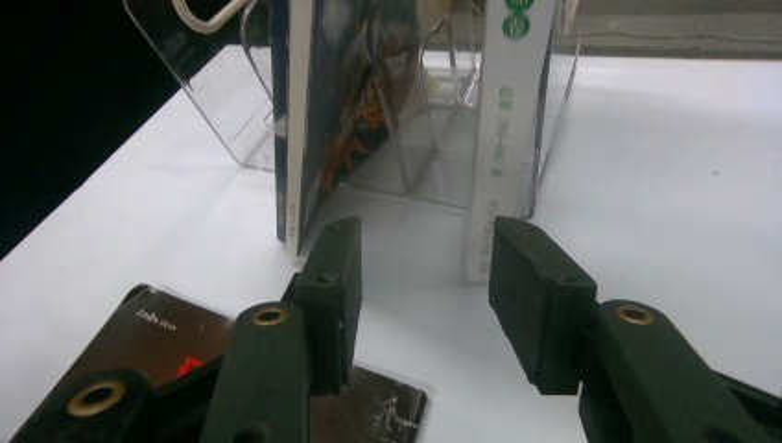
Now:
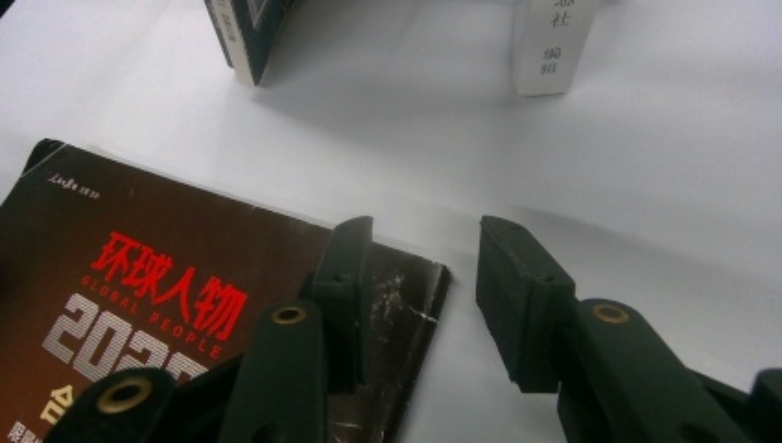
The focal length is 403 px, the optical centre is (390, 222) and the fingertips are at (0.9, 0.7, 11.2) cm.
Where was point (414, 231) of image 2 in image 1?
[403, 366]
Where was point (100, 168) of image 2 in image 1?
[177, 307]
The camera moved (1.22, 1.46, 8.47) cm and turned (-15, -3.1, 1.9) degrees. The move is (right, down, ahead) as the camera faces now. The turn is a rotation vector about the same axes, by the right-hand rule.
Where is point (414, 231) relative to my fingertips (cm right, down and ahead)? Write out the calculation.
Same point in image 1: (403, 366)
Lens distortion: small
With the camera's turn undone = (403, 366) rotated by (15, 3.1, -1.9) degrees = (427, 254)
Disparity in y = 254 - 231 = 23 px
Pixels from centre = 254 - 222 = 32 px
Depth = (focal length · move down - pixels from centre · move ahead) / disparity = (403 · 1.46 - 32 · 8.47) / 23 = (588.38 - 271.04) / 23 = 317.34 / 23 = 13.8 cm
Right of the camera = (x - centre x) · depth / focal length = (414 - 390) · 13.8 / 403 = 0.8 cm
Down from the camera = (y - centre y) · depth / focal length = (231 - 222) · 13.8 / 403 = 0.3 cm
Offset = (right, down, depth) - fingertips = (0.8, 0.3, 13.8) - (0.9, 0.7, 11.2) = (-0.1, -0.4, 2.6) cm
Between the fingers? no
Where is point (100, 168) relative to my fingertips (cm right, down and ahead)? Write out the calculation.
Same point in image 1: (177, 307)
Lens distortion: small
With the camera's turn undone = (177, 307) rotated by (15, 3.1, -1.9) degrees = (210, 206)
Disparity in x = 210 - 100 = 110 px
Pixels from centre = 210 - 390 = -180 px
Depth = (focal length · move right - pixels from centre · move ahead) / disparity = (403 · 1.22 - (-180) · 8.47) / 110 = (491.66 - (-1524.6)) / 110 = 2016.26 / 110 = 18.3 cm
Right of the camera = (x - centre x) · depth / focal length = (100 - 390) · 18.3 / 403 = -13.2 cm
Down from the camera = (y - centre y) · depth / focal length = (168 - 222) · 18.3 / 403 = -2.5 cm
Offset = (right, down, depth) - fingertips = (-13.2, -2.5, 18.3) - (0.9, 0.7, 11.2) = (-14.1, -3.2, 7.1) cm
Between the fingers? no
